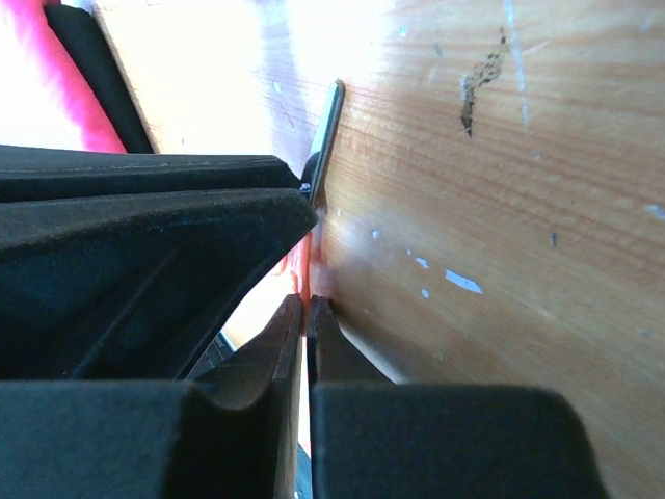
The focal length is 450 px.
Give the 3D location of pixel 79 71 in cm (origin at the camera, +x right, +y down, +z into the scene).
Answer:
(-17.3, -12.2, 30.0)

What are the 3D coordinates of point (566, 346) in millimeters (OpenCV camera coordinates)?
(36, 15, 68)

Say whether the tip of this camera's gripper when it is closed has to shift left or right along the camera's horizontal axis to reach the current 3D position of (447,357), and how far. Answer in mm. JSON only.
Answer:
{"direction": "right", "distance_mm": 33}

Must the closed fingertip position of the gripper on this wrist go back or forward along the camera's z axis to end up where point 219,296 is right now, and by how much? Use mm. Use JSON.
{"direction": "back", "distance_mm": 36}

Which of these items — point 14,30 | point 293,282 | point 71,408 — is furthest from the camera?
point 14,30

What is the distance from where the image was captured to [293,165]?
0.128 m

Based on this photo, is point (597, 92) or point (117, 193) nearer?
point (597, 92)

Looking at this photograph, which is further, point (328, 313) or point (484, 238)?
point (328, 313)

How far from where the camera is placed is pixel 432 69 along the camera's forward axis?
6.9cm

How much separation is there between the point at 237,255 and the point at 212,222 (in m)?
0.013

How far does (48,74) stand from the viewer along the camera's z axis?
292mm

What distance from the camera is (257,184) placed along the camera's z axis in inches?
4.45

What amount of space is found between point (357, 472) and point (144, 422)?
0.051 ft

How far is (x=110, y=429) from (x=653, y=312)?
6.0cm

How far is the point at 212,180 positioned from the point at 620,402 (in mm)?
90

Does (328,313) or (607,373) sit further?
(328,313)

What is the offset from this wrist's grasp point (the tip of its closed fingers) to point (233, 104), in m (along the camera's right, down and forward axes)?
(-0.025, -0.068, 0.001)

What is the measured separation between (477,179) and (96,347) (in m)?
0.081

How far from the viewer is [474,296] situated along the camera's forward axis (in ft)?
0.271

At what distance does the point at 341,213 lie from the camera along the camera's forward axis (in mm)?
115

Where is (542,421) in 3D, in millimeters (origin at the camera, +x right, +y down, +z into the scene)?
(15, 12, 32)

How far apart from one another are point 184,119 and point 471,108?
17.7 cm

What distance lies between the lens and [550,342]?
71 millimetres

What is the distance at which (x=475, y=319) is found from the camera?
85 mm

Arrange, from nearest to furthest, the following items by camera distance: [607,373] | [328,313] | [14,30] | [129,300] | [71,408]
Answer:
[71,408]
[607,373]
[129,300]
[328,313]
[14,30]

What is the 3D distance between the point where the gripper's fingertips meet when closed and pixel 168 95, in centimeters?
14.0

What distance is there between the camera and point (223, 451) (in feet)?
0.144
